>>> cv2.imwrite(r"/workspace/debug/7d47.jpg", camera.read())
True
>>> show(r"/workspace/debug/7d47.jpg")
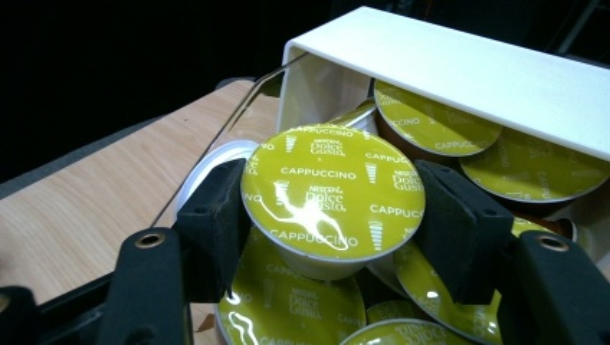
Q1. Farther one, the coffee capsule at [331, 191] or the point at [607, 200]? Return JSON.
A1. {"result": "point at [607, 200]"}

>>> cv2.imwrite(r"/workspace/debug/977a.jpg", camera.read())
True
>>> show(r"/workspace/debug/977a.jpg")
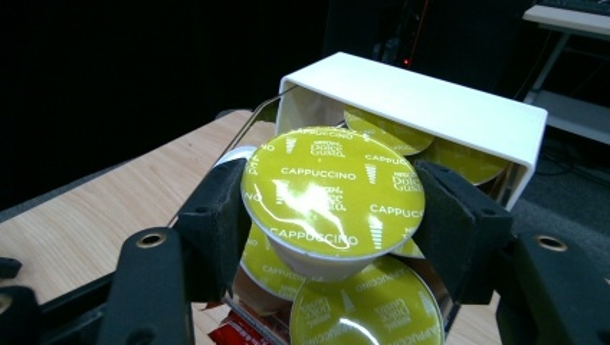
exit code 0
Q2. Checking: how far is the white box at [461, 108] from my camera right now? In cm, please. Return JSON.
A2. {"result_cm": 16.7}

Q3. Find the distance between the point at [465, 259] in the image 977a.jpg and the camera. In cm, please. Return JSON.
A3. {"result_cm": 7.0}

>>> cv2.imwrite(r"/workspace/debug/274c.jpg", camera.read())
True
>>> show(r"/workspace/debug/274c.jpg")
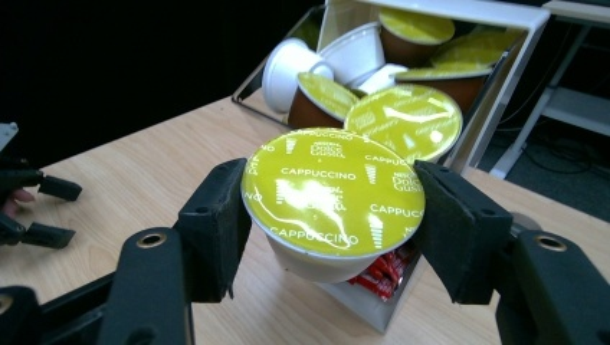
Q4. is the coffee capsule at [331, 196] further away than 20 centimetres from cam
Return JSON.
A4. {"result": false}

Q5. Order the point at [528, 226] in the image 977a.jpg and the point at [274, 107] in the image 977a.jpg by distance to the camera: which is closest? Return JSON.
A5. {"result": "point at [274, 107] in the image 977a.jpg"}

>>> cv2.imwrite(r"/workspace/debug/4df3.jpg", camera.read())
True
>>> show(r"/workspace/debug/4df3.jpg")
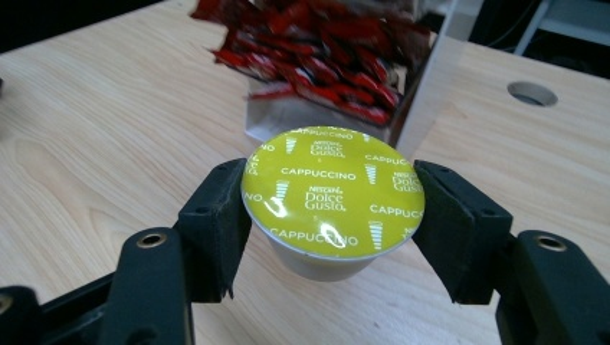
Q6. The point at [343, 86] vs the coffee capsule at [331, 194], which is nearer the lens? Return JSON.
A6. {"result": "coffee capsule at [331, 194]"}

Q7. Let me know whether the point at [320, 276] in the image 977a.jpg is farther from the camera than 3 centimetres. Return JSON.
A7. {"result": true}

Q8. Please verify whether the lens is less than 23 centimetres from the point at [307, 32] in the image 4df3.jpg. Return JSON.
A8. {"result": true}

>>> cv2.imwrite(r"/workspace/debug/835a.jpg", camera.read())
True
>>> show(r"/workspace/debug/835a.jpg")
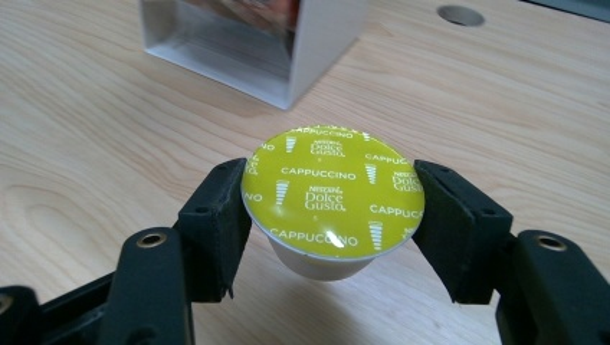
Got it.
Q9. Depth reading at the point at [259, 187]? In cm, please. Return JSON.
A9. {"result_cm": 7.7}

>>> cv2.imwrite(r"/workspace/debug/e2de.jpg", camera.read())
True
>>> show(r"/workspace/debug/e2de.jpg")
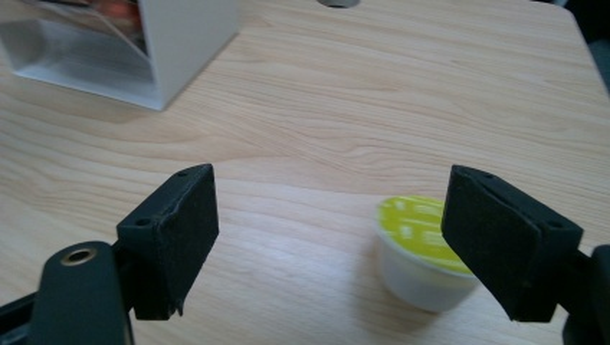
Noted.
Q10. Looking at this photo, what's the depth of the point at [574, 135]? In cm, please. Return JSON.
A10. {"result_cm": 21.8}

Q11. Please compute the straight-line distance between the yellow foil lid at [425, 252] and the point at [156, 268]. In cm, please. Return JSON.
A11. {"result_cm": 9.8}

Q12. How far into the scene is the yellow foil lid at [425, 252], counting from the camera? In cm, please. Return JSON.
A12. {"result_cm": 12.2}

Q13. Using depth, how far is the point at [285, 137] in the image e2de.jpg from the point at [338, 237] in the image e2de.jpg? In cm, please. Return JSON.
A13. {"result_cm": 8.0}

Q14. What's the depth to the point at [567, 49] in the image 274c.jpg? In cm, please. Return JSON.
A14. {"result_cm": 140.1}

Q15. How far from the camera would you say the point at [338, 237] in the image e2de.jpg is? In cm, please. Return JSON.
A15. {"result_cm": 16.3}

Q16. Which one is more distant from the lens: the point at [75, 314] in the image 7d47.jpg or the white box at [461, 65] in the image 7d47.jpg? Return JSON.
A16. {"result": "white box at [461, 65] in the image 7d47.jpg"}

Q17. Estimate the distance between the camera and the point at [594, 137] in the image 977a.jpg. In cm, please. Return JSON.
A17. {"result_cm": 138.6}

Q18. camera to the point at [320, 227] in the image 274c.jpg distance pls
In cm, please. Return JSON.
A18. {"result_cm": 6.9}

